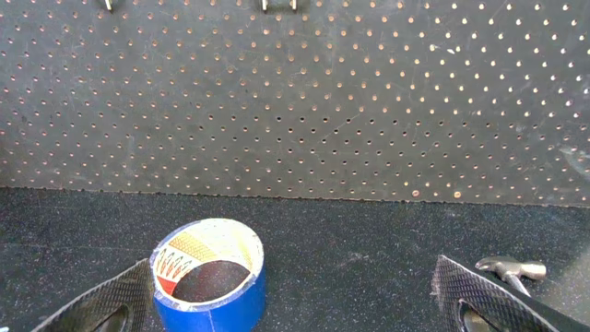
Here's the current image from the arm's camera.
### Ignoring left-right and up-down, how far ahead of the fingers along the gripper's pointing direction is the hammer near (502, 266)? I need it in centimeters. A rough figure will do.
Estimated 13 cm.

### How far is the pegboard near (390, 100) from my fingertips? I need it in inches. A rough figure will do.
10 in in a straight line.

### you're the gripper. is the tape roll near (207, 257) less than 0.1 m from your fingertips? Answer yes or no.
no

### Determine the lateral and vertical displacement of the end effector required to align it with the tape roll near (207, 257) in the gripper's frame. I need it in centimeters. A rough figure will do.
Go 9 cm left and 14 cm down.

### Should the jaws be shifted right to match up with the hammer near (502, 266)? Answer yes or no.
yes

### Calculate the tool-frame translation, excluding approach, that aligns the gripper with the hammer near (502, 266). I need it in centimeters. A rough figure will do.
It's 19 cm right and 13 cm down.

